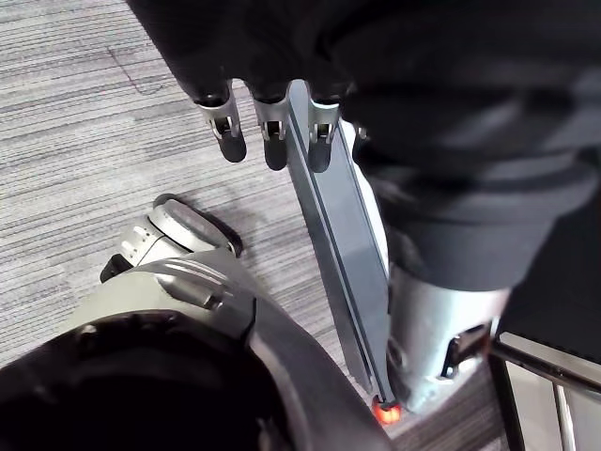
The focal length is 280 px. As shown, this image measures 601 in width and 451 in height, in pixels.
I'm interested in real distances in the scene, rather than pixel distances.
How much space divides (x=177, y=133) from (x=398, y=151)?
0.594 meters

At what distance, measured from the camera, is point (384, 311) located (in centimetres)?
52.8

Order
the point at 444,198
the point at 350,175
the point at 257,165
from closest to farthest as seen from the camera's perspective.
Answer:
1. the point at 444,198
2. the point at 350,175
3. the point at 257,165

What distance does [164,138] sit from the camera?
55.2cm

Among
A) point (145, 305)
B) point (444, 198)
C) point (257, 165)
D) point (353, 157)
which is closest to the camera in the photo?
point (444, 198)

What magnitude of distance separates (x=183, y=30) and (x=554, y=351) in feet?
2.366

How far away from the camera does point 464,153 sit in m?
0.055

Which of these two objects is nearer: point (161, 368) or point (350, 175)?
point (161, 368)

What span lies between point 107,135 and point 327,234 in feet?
1.451

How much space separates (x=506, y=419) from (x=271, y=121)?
96.5 centimetres

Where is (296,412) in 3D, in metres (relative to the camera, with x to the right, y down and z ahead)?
(-0.004, 0.065, 0.103)

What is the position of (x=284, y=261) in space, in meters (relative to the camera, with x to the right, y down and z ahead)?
(-0.054, 0.060, 0.620)

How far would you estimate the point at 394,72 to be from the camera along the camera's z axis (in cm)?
5.3

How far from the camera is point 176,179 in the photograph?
55.8 cm

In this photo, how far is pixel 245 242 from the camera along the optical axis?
59.7 centimetres

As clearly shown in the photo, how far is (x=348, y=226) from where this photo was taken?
1.676 ft

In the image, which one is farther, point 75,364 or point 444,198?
point 75,364

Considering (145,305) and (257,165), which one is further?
(257,165)

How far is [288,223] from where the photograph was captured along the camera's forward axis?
24.51 inches

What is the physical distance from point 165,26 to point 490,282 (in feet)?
0.353

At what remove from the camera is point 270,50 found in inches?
3.05

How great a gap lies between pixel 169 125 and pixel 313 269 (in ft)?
1.352

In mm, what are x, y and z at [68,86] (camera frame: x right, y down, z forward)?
(-430, -263, 506)
